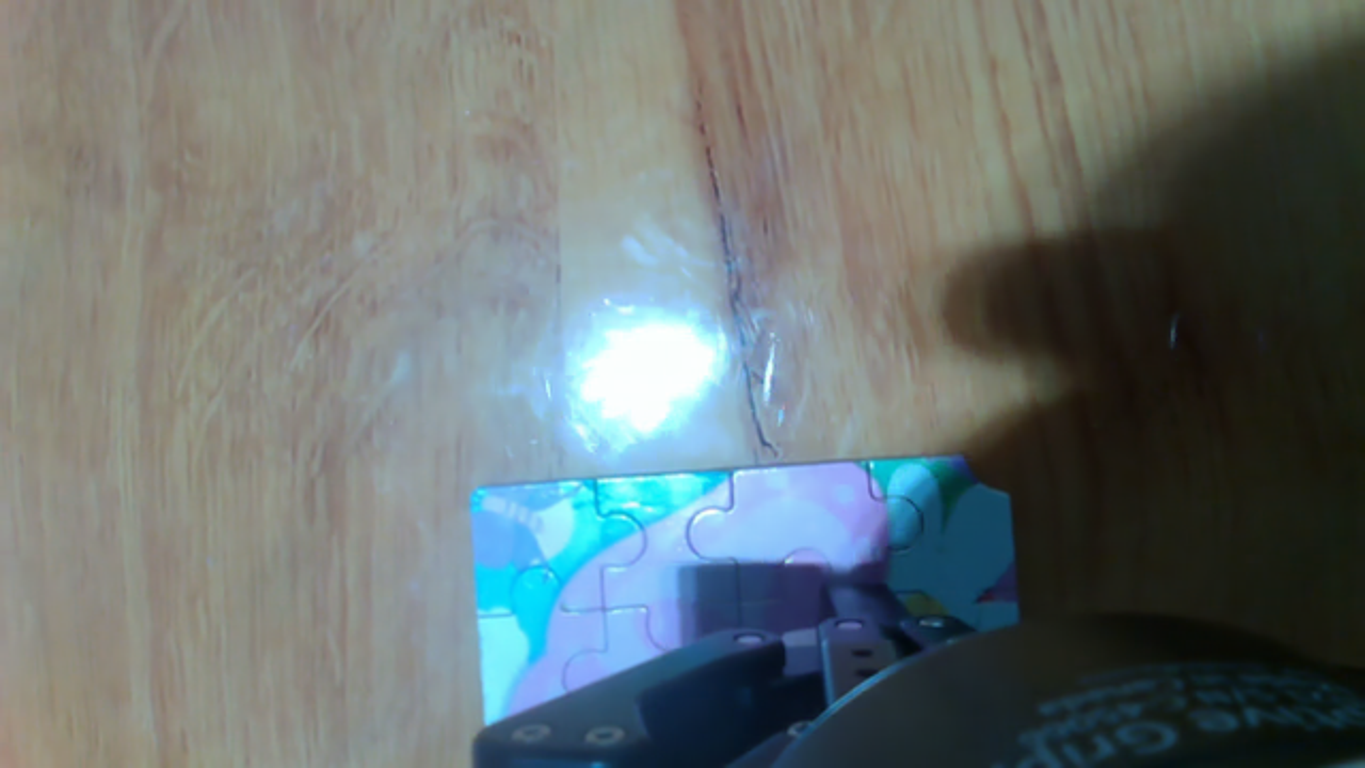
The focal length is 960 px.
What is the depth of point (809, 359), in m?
0.216
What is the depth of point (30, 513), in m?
0.237
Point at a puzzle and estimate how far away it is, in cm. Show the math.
Pixel: (628, 564)
Endpoints: (478, 605), (1013, 563)
Apparent size = √((1013 - 478)² + (605 - 563)²) = 537 px
Actual size ≈ 12.1 cm
Distance = focal length × actual size / apparent size = 960 × 12.1 / 537 = 21.6 cm
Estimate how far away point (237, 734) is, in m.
0.233
